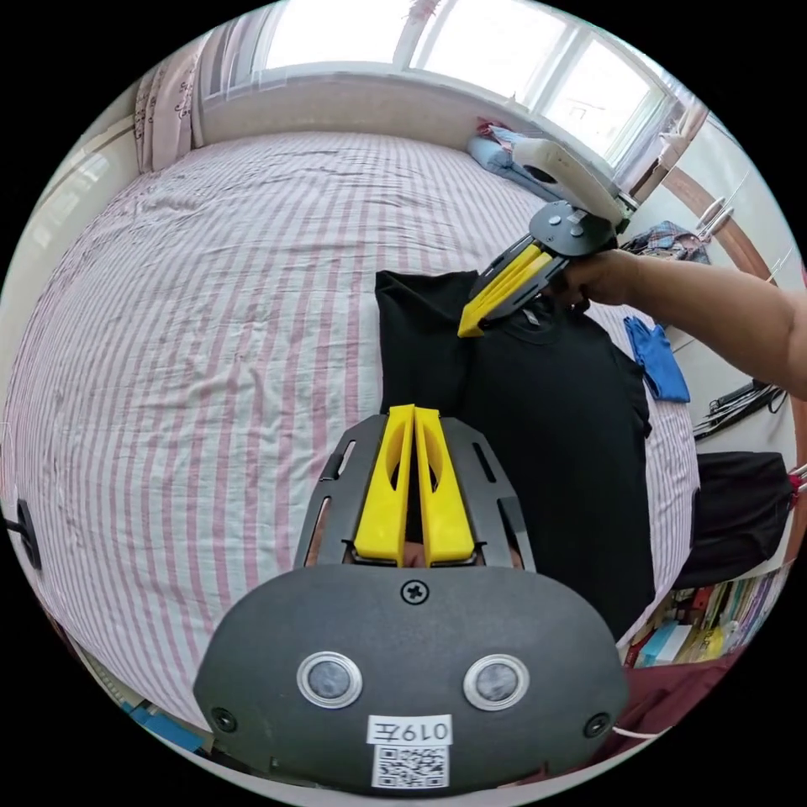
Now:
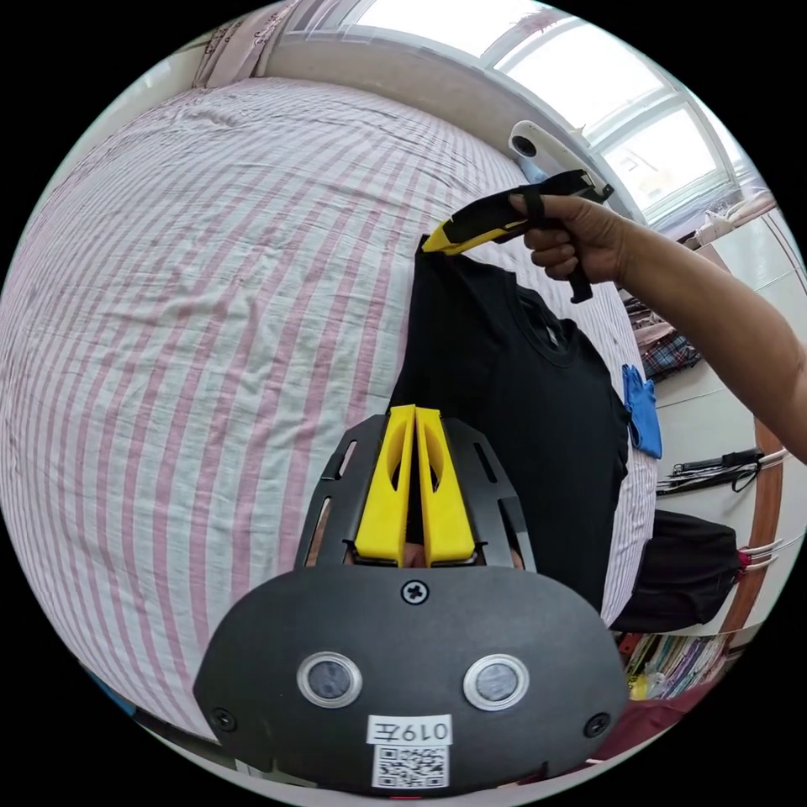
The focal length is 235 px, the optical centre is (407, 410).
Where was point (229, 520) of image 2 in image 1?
[271, 541]
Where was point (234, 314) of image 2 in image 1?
[243, 385]
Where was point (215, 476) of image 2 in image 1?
[256, 510]
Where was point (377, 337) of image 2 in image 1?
[358, 373]
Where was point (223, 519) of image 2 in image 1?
[267, 542]
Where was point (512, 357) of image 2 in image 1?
[489, 352]
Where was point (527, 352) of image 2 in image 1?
[505, 342]
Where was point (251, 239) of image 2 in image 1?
[240, 318]
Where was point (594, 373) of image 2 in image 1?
[589, 338]
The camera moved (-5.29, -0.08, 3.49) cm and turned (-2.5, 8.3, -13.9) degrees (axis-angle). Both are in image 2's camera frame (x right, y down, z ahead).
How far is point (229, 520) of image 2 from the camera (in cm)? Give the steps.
Same point in image 1: (271, 541)
Lens distortion: too large to triangulate
Estimated depth: about 13.8 cm
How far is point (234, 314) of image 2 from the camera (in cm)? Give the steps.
Same point in image 1: (243, 385)
Lens distortion: too large to triangulate
Estimated depth: about 17.1 cm
